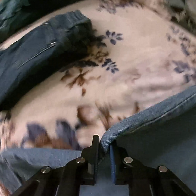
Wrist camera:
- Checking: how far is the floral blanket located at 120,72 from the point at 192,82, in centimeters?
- approximately 19.6 cm
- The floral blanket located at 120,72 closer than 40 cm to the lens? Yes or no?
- yes
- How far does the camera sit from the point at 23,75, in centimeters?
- approximately 20.9 cm
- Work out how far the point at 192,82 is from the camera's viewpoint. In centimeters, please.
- approximately 21.5 cm
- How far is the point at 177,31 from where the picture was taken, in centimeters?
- approximately 27.7 cm
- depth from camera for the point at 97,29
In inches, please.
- approximately 11.0 in
